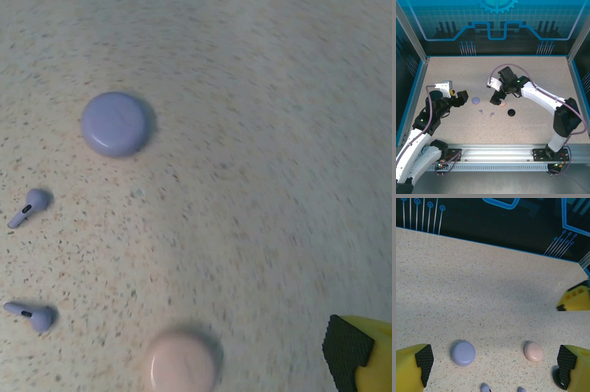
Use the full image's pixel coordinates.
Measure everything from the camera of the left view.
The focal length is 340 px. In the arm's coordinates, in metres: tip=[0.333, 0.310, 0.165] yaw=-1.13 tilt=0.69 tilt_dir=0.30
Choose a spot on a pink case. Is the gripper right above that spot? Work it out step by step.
Pink case: at (182, 369)
Going straight down, the gripper lands at: (132, 303)
Offset right in the picture ≈ 0.031 m
Offset up in the picture ≈ -0.040 m
Picture right, in the arm's axes = (cos(yaw), sin(yaw)) = (cos(-1.13), sin(-1.13)) = (0.427, -0.904)
Picture up, in the arm's axes = (-sin(yaw), cos(yaw)) = (0.904, 0.427)
Move = offset right · picture right + offset up · picture up = 0.031 · (0.427, -0.904) + (-0.040) · (0.904, 0.427) = (-0.023, -0.045) m
New position = tip + move = (0.333, 0.310) + (-0.023, -0.045) = (0.310, 0.265) m
Distance to move = √((-0.023)² + (-0.045)²) = 0.051 m
Lined up (within 0.02 m)? 0.051 ≥ 0.02, so no
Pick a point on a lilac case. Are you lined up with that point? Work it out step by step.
Lilac case: at (116, 123)
Going straight down, the gripper lands at: (132, 303)
Offset right in the picture ≈ -0.013 m
Offset up in the picture ≈ 0.125 m
Picture right, in the arm's axes = (cos(yaw), sin(yaw)) = (cos(-1.13), sin(-1.13)) = (0.427, -0.904)
Picture up, in the arm's axes = (-sin(yaw), cos(yaw)) = (0.904, 0.427)
Move = offset right · picture right + offset up · picture up = -0.013 · (0.427, -0.904) + 0.125 · (0.904, 0.427) = (0.107, 0.065) m
New position = tip + move = (0.333, 0.310) + (0.107, 0.065) = (0.440, 0.375) m
Distance to move = √(0.107² + 0.065²) = 0.125 m
Lined up (within 0.02 m)? 0.125 ≥ 0.02, so no
